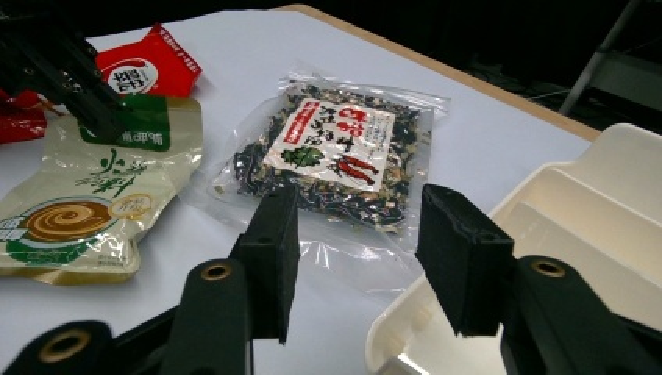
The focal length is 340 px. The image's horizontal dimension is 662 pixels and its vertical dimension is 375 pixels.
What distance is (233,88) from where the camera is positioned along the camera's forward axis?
399 millimetres

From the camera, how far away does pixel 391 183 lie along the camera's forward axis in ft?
0.921

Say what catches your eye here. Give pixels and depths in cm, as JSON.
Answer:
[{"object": "tray", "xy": [625, 149], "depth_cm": 21.7}, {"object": "pouch", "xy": [86, 203], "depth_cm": 24.0}]

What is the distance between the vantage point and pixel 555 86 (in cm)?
188.6

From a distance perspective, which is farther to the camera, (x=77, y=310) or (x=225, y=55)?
(x=225, y=55)

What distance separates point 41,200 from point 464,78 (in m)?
0.491

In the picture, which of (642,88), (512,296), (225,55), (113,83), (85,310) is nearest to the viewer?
(512,296)

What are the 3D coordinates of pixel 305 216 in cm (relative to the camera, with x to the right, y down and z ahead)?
(-1.9, 2.2, 25.4)

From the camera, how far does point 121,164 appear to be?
0.923ft

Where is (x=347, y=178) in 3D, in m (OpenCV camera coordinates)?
(0.014, -0.007, 0.279)

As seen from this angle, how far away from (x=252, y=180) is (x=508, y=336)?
0.746 feet

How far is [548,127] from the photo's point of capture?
383 mm

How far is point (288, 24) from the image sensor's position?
553 mm

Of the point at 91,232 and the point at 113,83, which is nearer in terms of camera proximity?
the point at 91,232

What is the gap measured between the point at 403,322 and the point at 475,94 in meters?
0.343

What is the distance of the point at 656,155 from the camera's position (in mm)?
208

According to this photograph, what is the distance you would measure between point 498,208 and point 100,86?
0.315 metres

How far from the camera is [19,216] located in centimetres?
23.2
